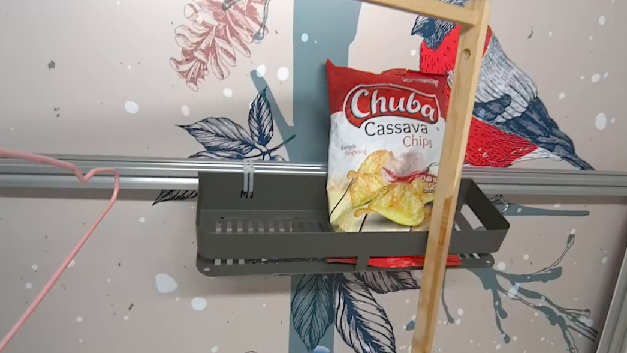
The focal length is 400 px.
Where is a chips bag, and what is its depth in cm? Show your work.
Location: (388, 111)
Opposite edges: (387, 71), (387, 230)
Size in pixels = 230 - 71 = 159 px
Physical size ~ 21.7 cm
Distance = focal length * physical size / size in pixels = 400 * 21.7 / 159 = 54.6 cm
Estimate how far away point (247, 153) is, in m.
0.604
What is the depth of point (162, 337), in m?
0.654
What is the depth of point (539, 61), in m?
0.641
